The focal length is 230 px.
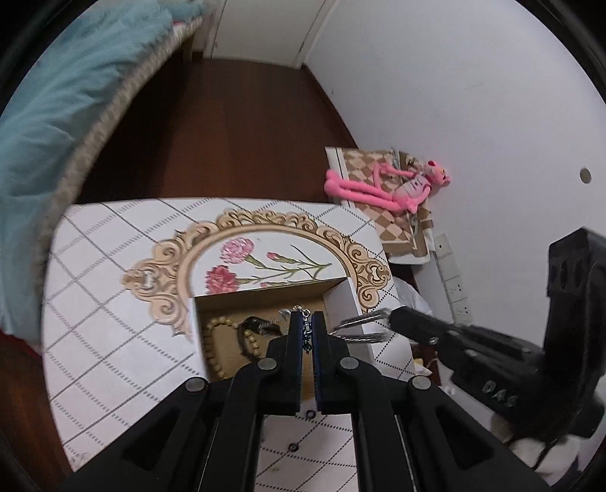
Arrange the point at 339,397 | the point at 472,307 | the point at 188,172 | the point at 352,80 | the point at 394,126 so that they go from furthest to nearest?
the point at 352,80 → the point at 394,126 → the point at 188,172 → the point at 472,307 → the point at 339,397

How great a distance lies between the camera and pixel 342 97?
126.2 centimetres

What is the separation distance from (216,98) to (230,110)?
171 millimetres

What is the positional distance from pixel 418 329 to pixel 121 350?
0.305 metres

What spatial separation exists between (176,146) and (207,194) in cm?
34.3

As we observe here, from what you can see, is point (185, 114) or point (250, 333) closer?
point (250, 333)

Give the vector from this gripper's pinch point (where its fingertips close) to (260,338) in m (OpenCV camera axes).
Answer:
(-0.054, 0.063, 0.137)

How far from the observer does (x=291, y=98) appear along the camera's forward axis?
1.388 meters

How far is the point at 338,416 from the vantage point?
10.16 inches

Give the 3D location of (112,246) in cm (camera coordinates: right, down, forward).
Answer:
(-26.2, -1.5, 23.6)

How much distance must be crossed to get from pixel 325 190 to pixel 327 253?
0.442 m

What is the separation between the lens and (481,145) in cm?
55.6

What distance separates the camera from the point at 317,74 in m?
1.503

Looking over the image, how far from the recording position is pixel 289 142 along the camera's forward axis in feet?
3.757

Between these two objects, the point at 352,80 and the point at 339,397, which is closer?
the point at 339,397

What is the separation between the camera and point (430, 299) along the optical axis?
843 millimetres

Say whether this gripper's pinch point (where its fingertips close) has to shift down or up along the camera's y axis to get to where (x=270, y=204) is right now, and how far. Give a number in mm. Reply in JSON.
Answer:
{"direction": "up", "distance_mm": 118}

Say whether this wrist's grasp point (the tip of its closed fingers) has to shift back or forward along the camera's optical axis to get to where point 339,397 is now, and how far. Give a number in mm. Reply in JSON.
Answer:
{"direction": "back", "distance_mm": 63}

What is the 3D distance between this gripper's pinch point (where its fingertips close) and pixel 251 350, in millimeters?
158

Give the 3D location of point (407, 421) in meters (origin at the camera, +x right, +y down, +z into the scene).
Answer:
(0.034, 0.054, 0.057)

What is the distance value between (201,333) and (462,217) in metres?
0.849

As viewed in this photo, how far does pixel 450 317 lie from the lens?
75.1cm

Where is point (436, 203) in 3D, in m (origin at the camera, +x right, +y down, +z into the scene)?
(0.514, -0.212, 0.792)

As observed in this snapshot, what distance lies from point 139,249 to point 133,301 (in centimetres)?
7.0

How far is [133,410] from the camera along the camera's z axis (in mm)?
169

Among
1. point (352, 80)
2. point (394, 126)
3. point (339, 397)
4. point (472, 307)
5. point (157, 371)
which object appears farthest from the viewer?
point (352, 80)

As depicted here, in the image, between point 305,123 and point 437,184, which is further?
point 305,123
